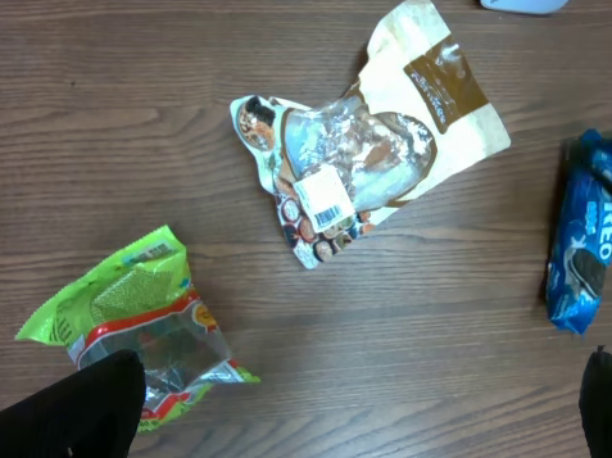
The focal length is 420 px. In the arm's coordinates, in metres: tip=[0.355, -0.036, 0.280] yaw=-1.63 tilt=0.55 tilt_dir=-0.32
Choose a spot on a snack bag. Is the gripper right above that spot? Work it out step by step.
Snack bag: at (356, 143)
Going straight down, the gripper lands at: (305, 287)
Gap right in the picture ≈ 0.036 m
Gap up in the picture ≈ 0.121 m
Picture right, in the arm's axes = (cos(yaw), sin(yaw)) = (cos(-1.63), sin(-1.63)) = (-0.059, -0.998)
Picture up, in the arm's axes = (-sin(yaw), cos(yaw)) = (0.998, -0.059)
Move = gap right * picture right + gap up * picture up = 0.036 * (-0.059, -0.998) + 0.121 * (0.998, -0.059) = (0.119, -0.043) m
New position = tip + move = (0.355, -0.036) + (0.119, -0.043) = (0.474, -0.079) m
Length of the move = sqrt(0.119^2 + (-0.043)^2) = 0.127 m
Lined up (within 0.02 m)? 0.127 >= 0.02, so no
